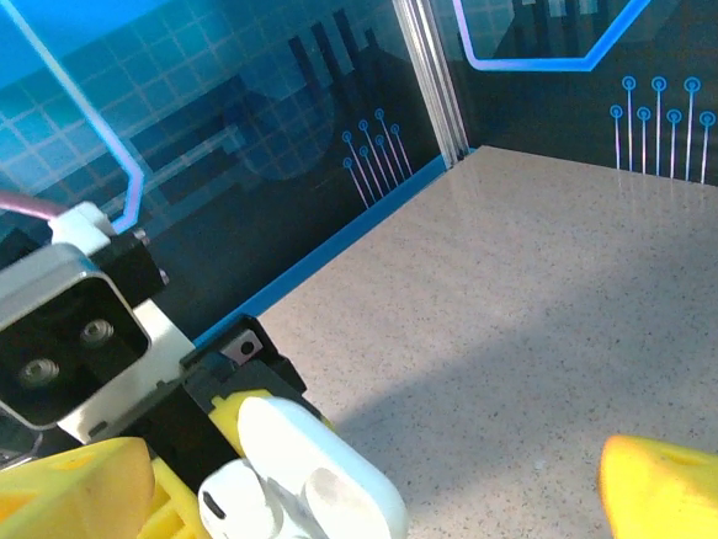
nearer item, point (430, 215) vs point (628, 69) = Point (628, 69).
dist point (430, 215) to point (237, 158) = 31 cm.
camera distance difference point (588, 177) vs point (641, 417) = 28 cm.
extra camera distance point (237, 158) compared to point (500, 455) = 29 cm.
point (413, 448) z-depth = 47 cm.
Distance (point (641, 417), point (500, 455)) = 12 cm.
